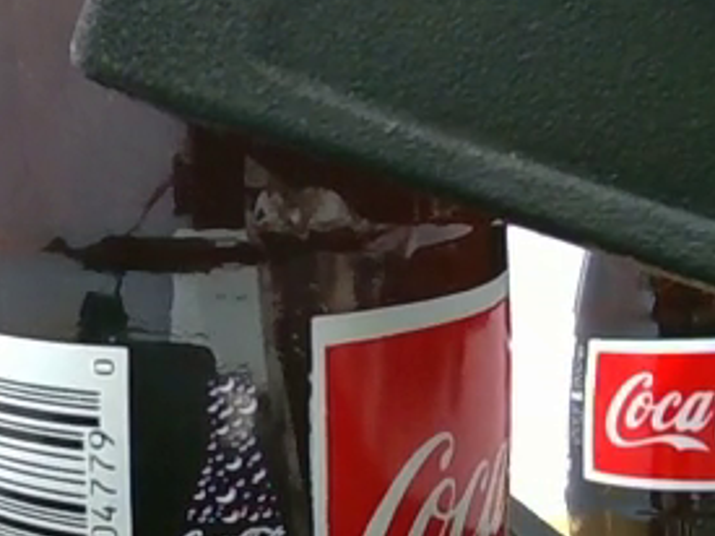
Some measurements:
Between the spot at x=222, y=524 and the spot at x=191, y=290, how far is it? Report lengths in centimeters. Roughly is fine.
2 cm

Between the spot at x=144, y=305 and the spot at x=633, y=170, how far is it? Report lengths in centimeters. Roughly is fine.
4 cm

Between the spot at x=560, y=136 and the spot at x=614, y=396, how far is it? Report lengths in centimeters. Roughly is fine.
18 cm

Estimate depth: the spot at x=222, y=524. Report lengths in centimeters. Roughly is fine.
8 cm

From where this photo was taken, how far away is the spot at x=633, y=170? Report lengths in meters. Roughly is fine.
0.07 m

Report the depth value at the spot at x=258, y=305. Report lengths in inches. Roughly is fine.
3 in

